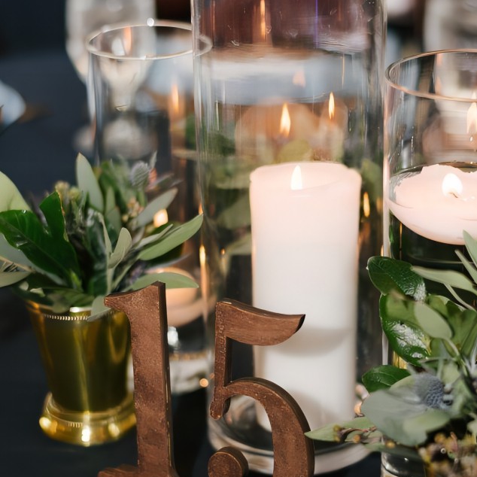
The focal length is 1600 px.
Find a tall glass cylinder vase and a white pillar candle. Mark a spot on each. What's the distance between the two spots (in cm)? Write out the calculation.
Tall glass cylinder vase: at (292, 163), depth ≈ 90.0 cm
White pillar candle: at (309, 281), depth ≈ 89.3 cm
Offset across the image ≈ 6.7 cm
Depth offset = 90.0 - 89.3 = 0.7 cm
Straight-line distance = sqrt(offset across the image^2 + depth offset^2) = sqrt(6.7^2 + 0.7^2) = 6.7 cm
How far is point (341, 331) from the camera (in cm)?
91.1
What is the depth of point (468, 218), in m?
0.830
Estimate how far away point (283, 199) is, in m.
0.878
